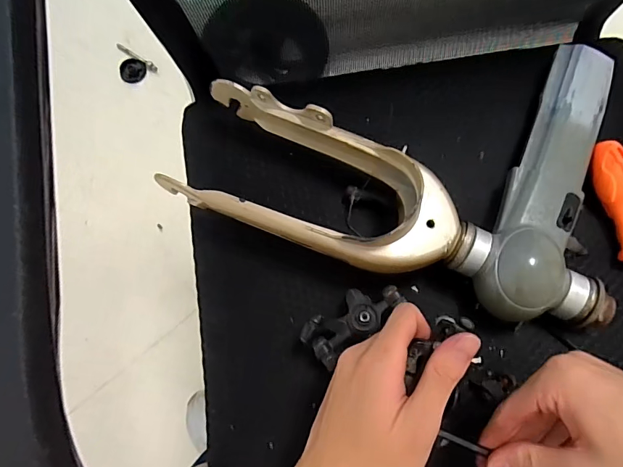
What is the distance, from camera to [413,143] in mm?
392

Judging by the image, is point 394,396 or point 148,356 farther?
point 148,356

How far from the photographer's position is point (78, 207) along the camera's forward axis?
903mm

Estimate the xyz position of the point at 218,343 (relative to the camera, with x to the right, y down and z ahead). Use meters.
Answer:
(-0.078, 0.094, 0.362)

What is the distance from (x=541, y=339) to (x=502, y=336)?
0.034 m

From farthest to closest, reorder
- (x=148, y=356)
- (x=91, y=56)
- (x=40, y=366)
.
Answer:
(x=91, y=56) > (x=148, y=356) > (x=40, y=366)

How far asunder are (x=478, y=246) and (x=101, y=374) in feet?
2.641

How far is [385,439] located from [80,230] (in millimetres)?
857

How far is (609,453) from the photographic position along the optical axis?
0.195 metres

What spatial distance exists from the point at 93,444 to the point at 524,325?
0.719 metres

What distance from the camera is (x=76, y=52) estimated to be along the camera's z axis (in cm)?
88.8

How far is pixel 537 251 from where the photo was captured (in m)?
0.309

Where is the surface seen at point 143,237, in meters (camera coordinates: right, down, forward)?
(-0.348, 0.009, 0.908)

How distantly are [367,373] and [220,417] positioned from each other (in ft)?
0.531

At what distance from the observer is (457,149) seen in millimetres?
387

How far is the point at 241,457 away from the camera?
1.073 feet

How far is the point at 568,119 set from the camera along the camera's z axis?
1.157 ft

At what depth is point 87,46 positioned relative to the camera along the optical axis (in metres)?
0.898

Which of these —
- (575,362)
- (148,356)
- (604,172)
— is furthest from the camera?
(148,356)

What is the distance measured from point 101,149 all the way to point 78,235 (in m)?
0.197

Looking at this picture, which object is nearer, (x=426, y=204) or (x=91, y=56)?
(x=426, y=204)

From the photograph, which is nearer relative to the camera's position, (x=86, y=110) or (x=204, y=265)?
(x=204, y=265)

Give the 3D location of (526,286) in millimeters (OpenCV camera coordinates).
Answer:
(164, 40, 304)
